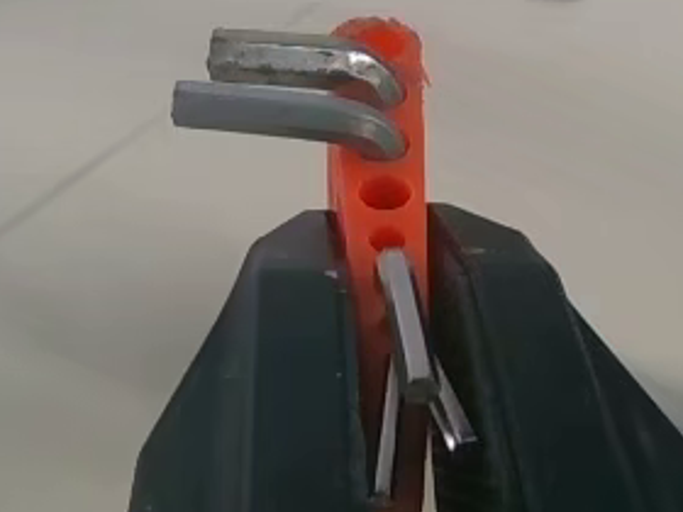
The spot at pixel (420, 291) appears at a camera distance of 0.08 m.
The distance of the spot at pixel (420, 291) from the spot at pixel (8, 179) is about 0.32 m.
The spot at pixel (159, 469) sits 0.07 m from the camera.
